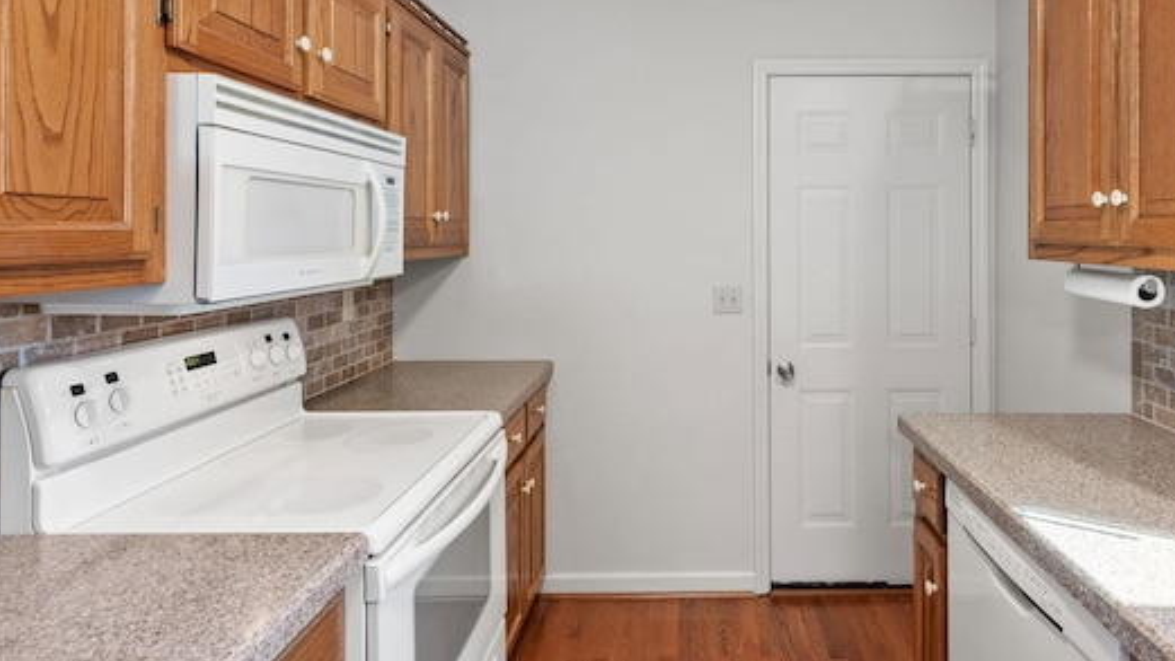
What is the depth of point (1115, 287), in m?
1.658
